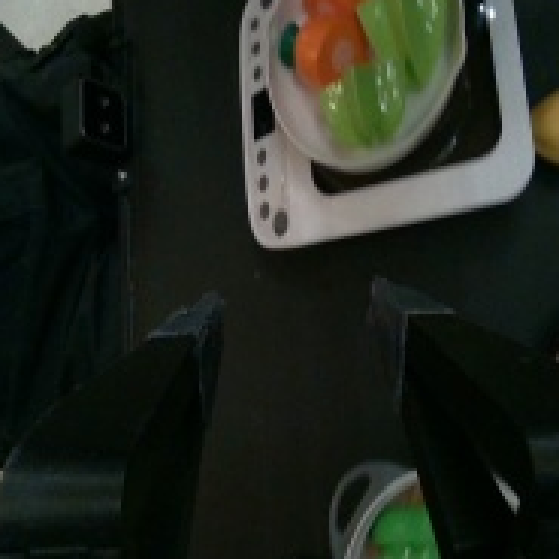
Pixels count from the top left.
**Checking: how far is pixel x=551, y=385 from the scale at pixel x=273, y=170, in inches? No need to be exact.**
10

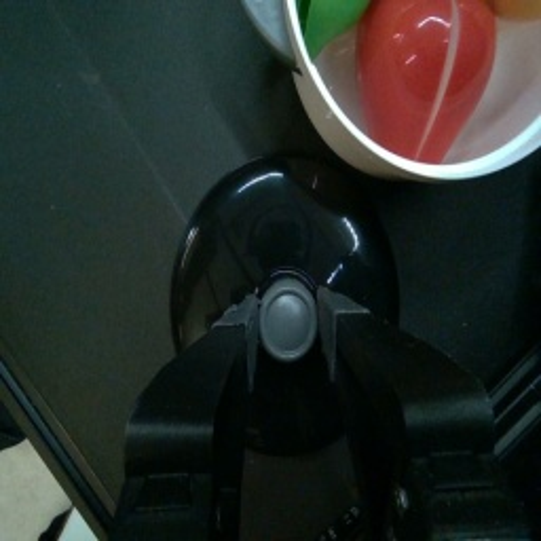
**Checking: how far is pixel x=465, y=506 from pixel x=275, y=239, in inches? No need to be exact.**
4

